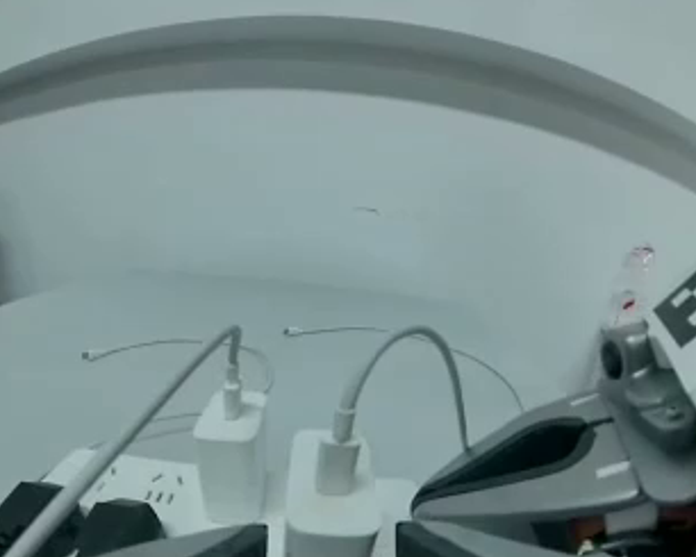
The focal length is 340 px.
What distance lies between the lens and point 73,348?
0.37 m

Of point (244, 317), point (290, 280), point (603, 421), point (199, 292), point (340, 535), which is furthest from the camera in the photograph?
point (290, 280)

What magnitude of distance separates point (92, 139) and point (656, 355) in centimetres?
150.9

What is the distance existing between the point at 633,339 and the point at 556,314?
1.07 m

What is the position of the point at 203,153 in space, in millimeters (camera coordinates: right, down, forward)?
(-448, -411, 1054)

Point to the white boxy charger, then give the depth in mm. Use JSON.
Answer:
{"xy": [319, 524], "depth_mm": 83}

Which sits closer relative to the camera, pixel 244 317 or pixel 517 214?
pixel 244 317

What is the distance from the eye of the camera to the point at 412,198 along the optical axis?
3.386 feet

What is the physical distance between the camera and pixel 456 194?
1021mm

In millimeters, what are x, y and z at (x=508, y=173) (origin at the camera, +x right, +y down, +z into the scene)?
(474, -328, 1000)

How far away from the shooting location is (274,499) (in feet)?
0.48

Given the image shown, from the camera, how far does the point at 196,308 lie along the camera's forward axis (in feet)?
2.01

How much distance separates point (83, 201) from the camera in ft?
3.60

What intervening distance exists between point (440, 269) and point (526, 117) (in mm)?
538

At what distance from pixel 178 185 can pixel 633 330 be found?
3.950 ft

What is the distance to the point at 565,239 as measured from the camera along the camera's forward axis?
1007mm

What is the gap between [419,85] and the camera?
0.99 metres

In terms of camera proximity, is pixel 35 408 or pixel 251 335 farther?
pixel 251 335
